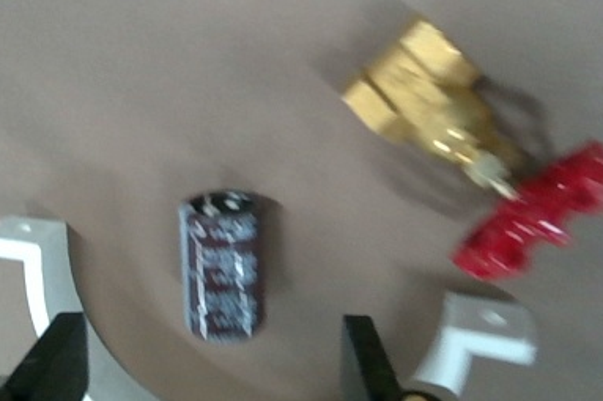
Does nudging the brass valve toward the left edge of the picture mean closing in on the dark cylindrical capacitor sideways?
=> yes
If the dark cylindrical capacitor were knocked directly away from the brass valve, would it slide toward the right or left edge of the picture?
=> left
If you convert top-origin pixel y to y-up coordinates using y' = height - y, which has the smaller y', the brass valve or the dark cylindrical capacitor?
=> the dark cylindrical capacitor
